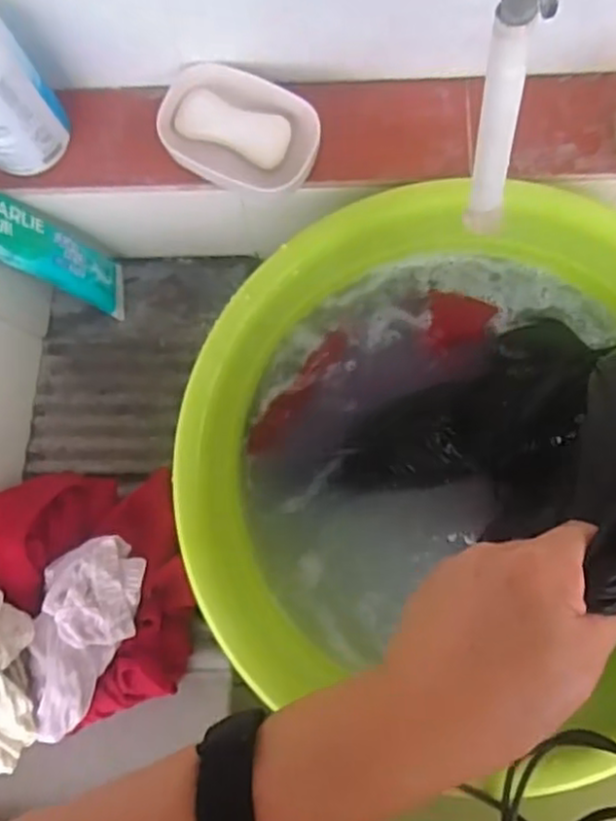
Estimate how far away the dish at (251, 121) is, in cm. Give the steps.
Opposite edges: (161, 102), (315, 160)
Actual span ≈ 12.5 cm
Span in pixels = √((315 - 161)² + (160 - 102)²) = 165 px
Focal length ≈ 720 px
Distance from the camera = focal length × actual span / span in pixels = 720 × 12.5 / 165 = 54.5 cm
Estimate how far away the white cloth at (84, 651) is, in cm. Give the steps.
Opposite edges: (103, 535), (57, 742)
Actual span ≈ 15.0 cm
Span in pixels = √((103 - 57)² + (742 - 535)²) = 212 px
Distance from the camera = focal length × actual span / span in pixels = 720 × 15.0 / 212 = 50.9 cm
